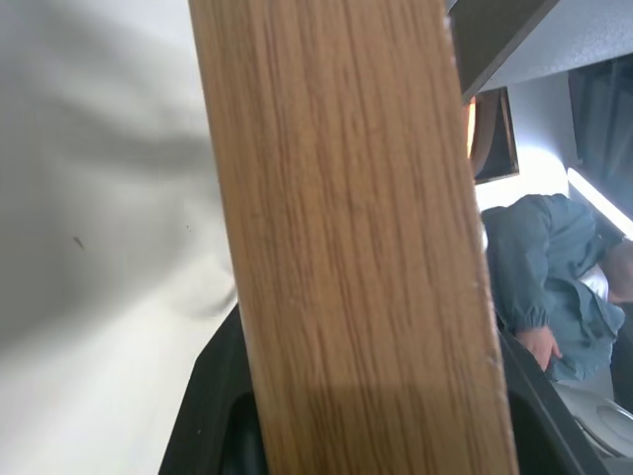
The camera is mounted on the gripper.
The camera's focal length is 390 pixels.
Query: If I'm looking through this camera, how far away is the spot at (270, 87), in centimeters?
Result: Depth: 5.9 centimeters.
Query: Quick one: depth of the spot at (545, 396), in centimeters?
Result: I'd estimate 6.6 centimeters.
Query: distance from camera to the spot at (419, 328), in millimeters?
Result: It's 56 millimeters away.
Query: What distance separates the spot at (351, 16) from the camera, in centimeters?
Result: Somewhere near 5.5 centimeters.
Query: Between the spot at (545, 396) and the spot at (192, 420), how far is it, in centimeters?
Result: Best guess: 6.0 centimeters.
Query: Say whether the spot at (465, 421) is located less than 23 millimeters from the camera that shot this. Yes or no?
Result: No
